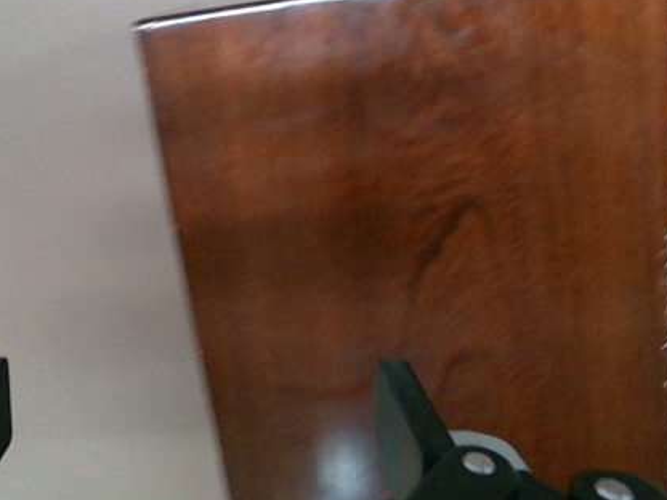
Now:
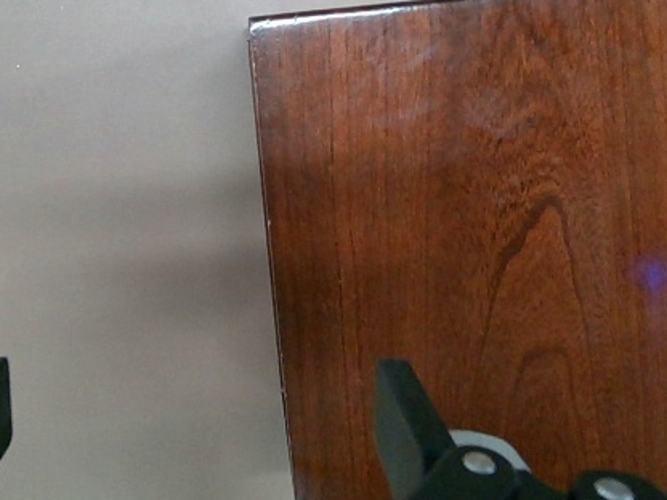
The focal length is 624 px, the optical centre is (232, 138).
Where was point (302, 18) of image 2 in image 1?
[189, 18]
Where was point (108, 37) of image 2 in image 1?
[66, 17]
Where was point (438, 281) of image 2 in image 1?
[351, 285]
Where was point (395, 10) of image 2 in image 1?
[288, 4]
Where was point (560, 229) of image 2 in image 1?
[483, 234]
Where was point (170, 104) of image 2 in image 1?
[133, 82]
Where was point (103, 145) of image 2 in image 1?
[72, 124]
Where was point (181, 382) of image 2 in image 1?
[165, 348]
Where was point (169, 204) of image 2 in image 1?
[140, 181]
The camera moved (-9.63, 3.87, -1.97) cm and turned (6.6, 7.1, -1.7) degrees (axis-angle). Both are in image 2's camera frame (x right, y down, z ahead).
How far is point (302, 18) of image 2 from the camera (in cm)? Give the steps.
In image 1: (189, 18)
Lens distortion: small
With the camera's turn undone = (189, 18) rotated by (-6.6, -7.1, 1.7) degrees = (114, 88)
Shift in x = 114 - 302 = -188 px
Pixels from centre = 114 - 232 = -118 px
Depth = (focal length * move right - pixels from centre * move ahead) / shift = (624 * (-9.63) - (-118) * (-1.97)) / (-188) = (-6009.12 - 232.46) / (-188) = -6241.58 / (-188) = 33.2 cm
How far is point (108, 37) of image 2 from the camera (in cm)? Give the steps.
In image 1: (66, 17)
Lens distortion: small
With the camera's turn undone = (66, 17) rotated by (-6.6, -7.1, 1.7) degrees = (-14, 81)
Shift in x = -14 - 108 = -122 px
Pixels from centre = -14 - 232 = -246 px
Depth = (focal length * move right - pixels from centre * move ahead) / shift = (624 * (-9.63) - (-246) * (-1.97)) / (-122) = (-6009.12 - 484.62) / (-122) = -6493.74 / (-122) = 53.2 cm
